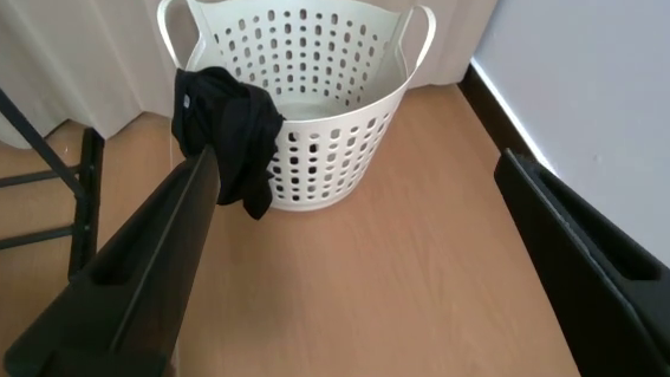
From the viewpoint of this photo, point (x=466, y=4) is 0.927 m away.
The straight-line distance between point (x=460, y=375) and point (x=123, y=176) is 0.858 m.
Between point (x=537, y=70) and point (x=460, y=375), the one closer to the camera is point (x=460, y=375).
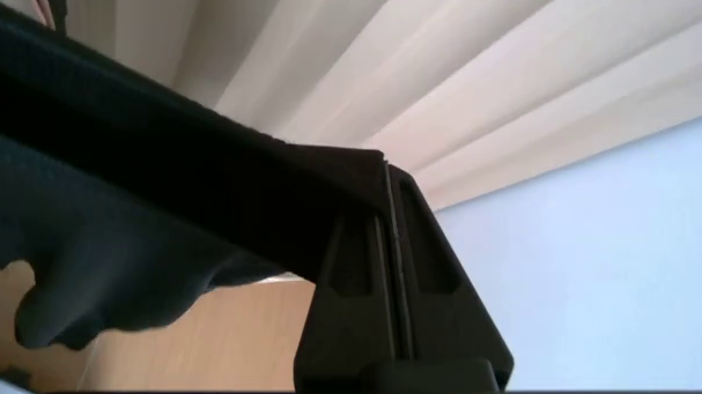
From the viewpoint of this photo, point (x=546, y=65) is 0.672 m away.
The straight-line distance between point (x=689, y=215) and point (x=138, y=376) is 1.398 m.
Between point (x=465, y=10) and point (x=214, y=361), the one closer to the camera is point (x=465, y=10).
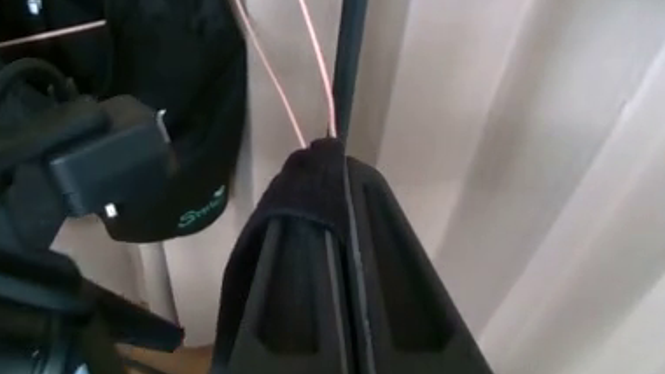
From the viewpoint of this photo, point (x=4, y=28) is 0.588 m away.
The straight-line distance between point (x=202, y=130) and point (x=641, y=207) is 0.570 m.
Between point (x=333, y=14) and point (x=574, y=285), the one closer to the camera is point (x=333, y=14).
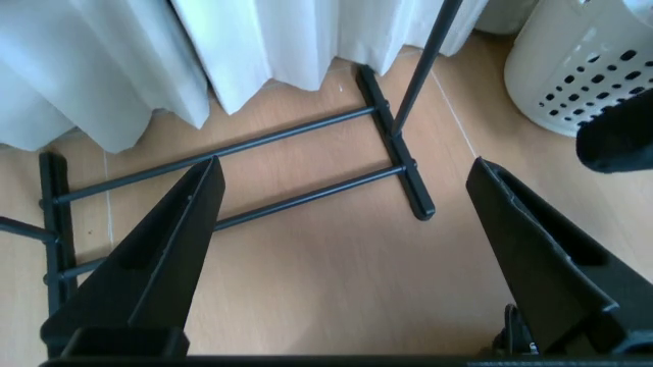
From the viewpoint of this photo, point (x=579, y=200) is 0.764 m away.
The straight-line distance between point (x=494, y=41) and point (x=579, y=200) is 0.474 m.
